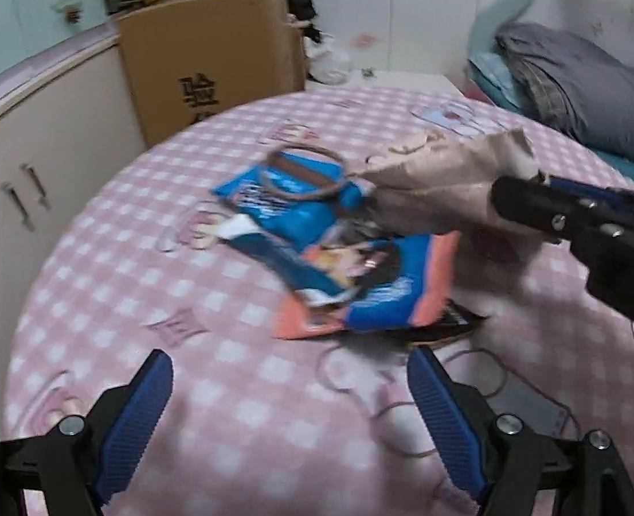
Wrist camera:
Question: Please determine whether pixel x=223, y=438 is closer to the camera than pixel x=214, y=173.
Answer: yes

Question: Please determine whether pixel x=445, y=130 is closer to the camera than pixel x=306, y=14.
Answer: yes

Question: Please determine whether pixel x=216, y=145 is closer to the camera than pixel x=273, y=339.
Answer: no

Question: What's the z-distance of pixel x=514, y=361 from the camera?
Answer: 6.0 in

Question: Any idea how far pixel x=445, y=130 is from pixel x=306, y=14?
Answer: 46.8 in

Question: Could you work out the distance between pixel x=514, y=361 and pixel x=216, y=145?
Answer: 11.6 in

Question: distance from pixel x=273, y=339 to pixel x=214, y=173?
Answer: 6.5 in

